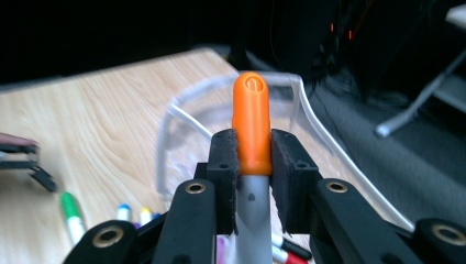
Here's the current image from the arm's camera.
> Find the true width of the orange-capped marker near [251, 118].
Somewhere near 1.8 cm.
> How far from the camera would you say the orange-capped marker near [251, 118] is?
Around 11.3 cm.
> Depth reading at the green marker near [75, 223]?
The camera is 31.6 cm from the green marker near [75, 223].
